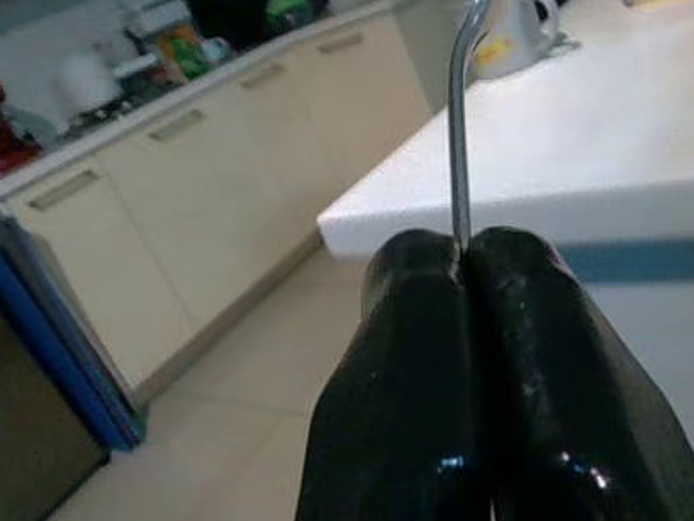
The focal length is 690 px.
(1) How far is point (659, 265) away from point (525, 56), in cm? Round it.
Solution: 32
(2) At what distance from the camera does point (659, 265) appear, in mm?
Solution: 336
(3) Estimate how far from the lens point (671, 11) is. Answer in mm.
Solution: 577
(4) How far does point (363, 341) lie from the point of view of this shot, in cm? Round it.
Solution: 7
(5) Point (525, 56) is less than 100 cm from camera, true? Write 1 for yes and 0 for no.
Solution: 1
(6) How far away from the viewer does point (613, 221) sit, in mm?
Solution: 331
